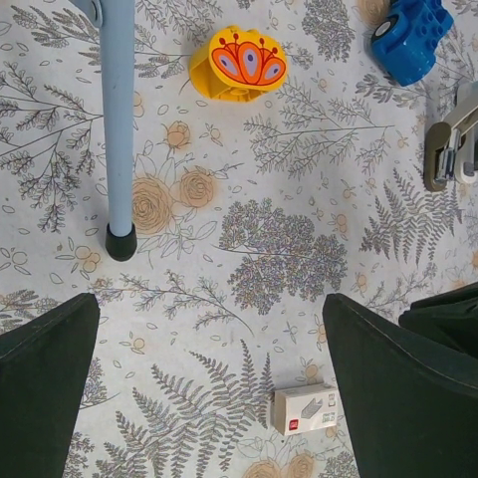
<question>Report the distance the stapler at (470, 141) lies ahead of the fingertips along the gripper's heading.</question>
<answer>Approximately 27.3 centimeters.</answer>
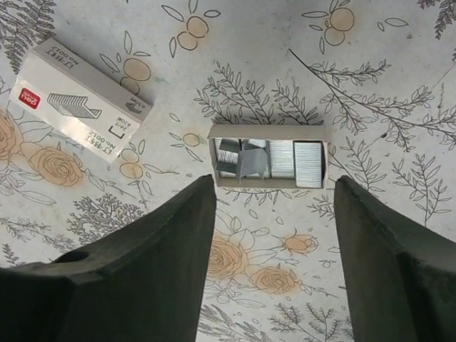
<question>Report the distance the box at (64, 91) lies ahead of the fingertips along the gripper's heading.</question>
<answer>Approximately 4.3 centimeters.</answer>
